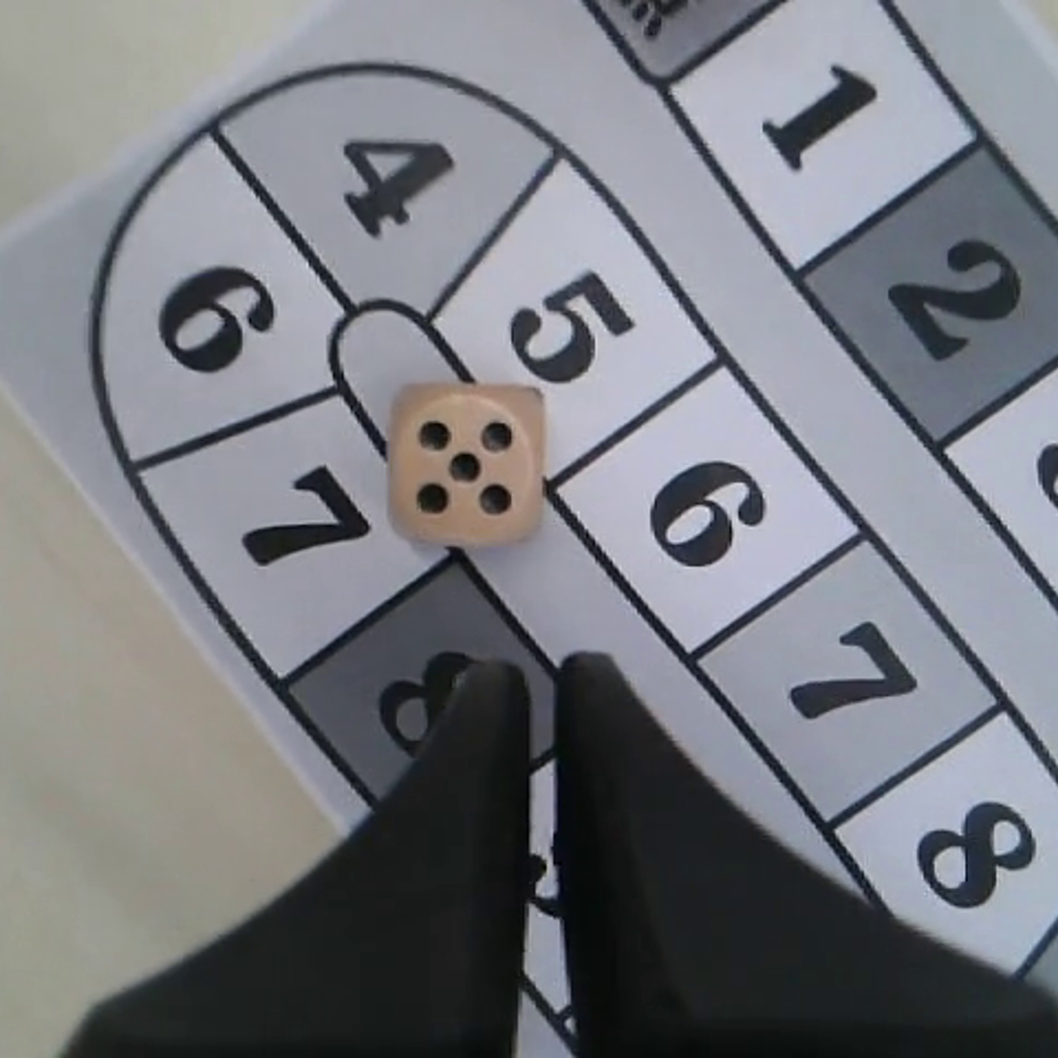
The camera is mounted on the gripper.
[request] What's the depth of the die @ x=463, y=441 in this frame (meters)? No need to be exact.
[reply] About 0.20m
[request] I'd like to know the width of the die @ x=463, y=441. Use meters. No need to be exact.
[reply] About 0.03m
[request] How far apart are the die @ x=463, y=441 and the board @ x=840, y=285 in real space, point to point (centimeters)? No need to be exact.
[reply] About 9cm
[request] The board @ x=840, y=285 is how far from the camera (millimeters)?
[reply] About 222mm
